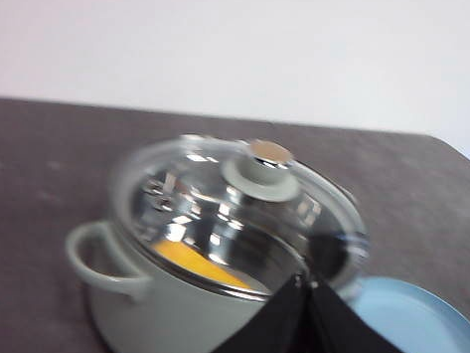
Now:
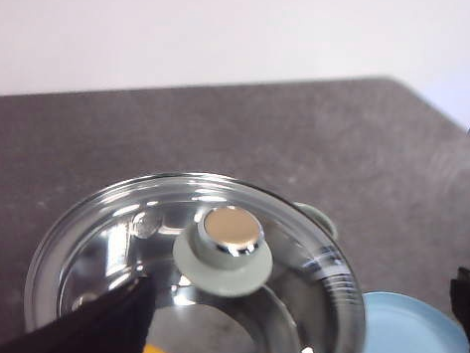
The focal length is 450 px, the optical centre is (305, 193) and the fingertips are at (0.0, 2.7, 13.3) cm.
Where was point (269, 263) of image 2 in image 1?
[294, 188]
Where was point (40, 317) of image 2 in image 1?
[121, 195]
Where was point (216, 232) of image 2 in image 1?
[258, 151]
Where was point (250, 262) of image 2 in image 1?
[279, 184]
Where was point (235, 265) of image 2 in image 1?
[268, 182]
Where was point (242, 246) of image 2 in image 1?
[275, 162]
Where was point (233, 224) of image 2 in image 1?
[270, 150]
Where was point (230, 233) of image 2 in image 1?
[268, 153]
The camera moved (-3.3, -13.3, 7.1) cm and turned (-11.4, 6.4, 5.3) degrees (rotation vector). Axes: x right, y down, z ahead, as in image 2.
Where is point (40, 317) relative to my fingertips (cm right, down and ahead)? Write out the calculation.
Same point in image 1: (121, 195)
Lens distortion: small
Corrected for the turn = (121, 195) rotated by (11.4, -6.4, -5.3) degrees = (52, 123)
Disparity in y = 123 − 317 = -194 px
Pixels from centre = 123 − 193 = -70 px
Depth = (focal length × move down − pixels from centre × move ahead) / disparity = (450 × (-13.3) − (-70) × 7.1) / (-194) = (-5985 − (-497)) / (-194) = -5488 / (-194) = 28.3 cm
Right of the camera = (x − centre x) × depth / focal length = (40 − 305) × 28.3 / 450 = -16.7 cm
Down from the camera = (y − centre y) × depth / focal length = (317 − 193) × 28.3 / 450 = 7.8 cm
From the fingertips = (right, down, depth) − fingertips = (-16.7, 7.8, 28.3) − (0.0, 2.7, 13.3) = (-16.7, 5.1, 15.0) cm
Between the fingers? no
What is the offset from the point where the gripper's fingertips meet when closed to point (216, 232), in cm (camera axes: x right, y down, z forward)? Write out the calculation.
Same point in image 1: (258, 151)
Lens distortion: small
Corrected for the turn = (258, 151) rotated by (11.4, -6.4, -5.3) degrees = (195, 63)
Disparity in y = 63 − 232 = -169 px
Pixels from centre = 63 − 193 = -130 px
Depth = (focal length × move down − pixels from centre × move ahead) / disparity = (450 × (-13.3) − (-130) × 7.1) / (-169) = (-5985 − (-923)) / (-169) = -5062 / (-169) = 30.0 cm
Right of the camera = (x − centre x) × depth / focal length = (216 − 305) × 30.0 / 450 = -5.9 cm
Down from the camera = (y − centre y) × depth / focal length = (232 − 193) × 30.0 / 450 = 2.6 cm
From the fingertips = (right, down, depth) − fingertips = (-5.9, 2.6, 30.0) − (0.0, 2.7, 13.3) = (-5.9, -0.1, 16.7) cm
Between the fingers? no
